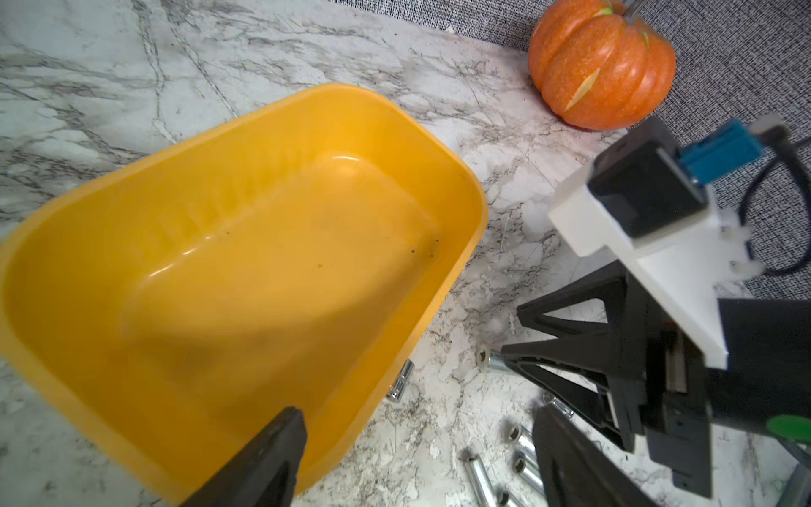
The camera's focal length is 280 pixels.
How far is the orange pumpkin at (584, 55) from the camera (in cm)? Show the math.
Actual size ≈ 20.2 cm
Edge pixels: (540, 19), (652, 110)
Apparent size = sqrt((652 - 540)^2 + (110 - 19)^2) = 144 px
Depth = focal length * actual size / apparent size = 280 * 20.2 / 144 = 39.3 cm
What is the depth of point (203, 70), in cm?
24.6
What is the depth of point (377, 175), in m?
0.262
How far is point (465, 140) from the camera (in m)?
0.339
